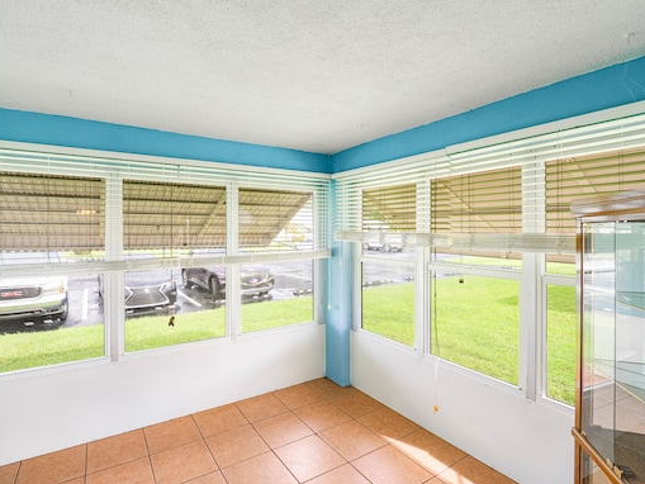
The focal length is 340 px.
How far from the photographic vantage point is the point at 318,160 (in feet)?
12.5

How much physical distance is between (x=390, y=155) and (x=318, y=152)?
0.93 meters

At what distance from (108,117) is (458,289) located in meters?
3.25

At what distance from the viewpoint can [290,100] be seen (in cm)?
223

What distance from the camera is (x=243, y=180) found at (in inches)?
128

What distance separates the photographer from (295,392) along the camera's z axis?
354 centimetres

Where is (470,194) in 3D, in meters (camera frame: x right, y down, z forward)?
(1.09, -0.36, 2.62)

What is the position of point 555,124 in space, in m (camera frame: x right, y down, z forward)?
(1.35, -0.69, 2.08)

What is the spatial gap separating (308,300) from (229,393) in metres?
1.27

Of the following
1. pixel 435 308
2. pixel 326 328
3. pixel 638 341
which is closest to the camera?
pixel 638 341

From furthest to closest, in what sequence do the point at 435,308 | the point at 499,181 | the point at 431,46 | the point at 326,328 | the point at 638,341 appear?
the point at 326,328
the point at 435,308
the point at 499,181
the point at 431,46
the point at 638,341

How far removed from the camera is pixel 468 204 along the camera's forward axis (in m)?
2.63

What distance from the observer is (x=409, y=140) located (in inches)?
118

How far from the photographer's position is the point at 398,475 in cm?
244

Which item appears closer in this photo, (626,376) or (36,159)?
(626,376)

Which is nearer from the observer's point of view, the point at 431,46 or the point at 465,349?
the point at 431,46

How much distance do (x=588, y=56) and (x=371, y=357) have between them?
281 centimetres

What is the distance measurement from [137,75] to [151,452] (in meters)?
2.67

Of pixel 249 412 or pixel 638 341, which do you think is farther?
pixel 249 412

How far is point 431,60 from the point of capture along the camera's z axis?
1764mm

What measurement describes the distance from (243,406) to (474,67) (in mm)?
3273

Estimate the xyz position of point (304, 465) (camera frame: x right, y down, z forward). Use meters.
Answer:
(-0.14, 1.62, 2.49)

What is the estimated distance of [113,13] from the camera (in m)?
1.23
